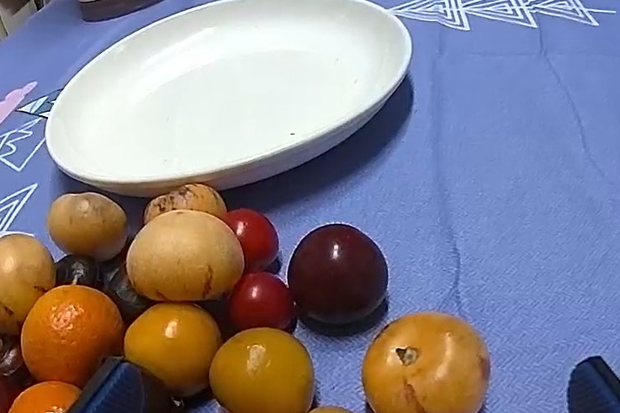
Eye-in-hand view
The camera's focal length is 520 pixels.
Prompt: Imagine someone sliding the orange fruit at column 73, row 327 over to the dark brown fruit at column 340, row 270. Right or left, in the image?
Response: right

Prompt: Does the dark brown fruit at column 340, row 270 have to move farther from or closer to the camera to get to the white plate at column 232, row 92?
Response: farther

Prompt: To get to the orange fruit at column 73, row 327, what vertical direction in the photo does the white plate at column 232, row 92 need to move in?
Response: down

Prompt: Toward which side of the frame must the orange fruit at column 73, row 327 be moved to get to the white plate at column 232, row 92? Say left or right.
Response: right

Prompt: Toward the white plate at column 232, row 92, does the pale round fruit at column 185, row 255 need to move up or down in the image?
Response: up

Prompt: When the pale round fruit at column 185, row 255 is moved over to the white plate at column 232, row 92, does it end up farther from the camera or closer to it?
Response: farther

Prompt: Suppose the fingers open to 0.9 inches. Is the dark brown fruit at column 340, row 270 narrow enough to slip between them?
Response: no

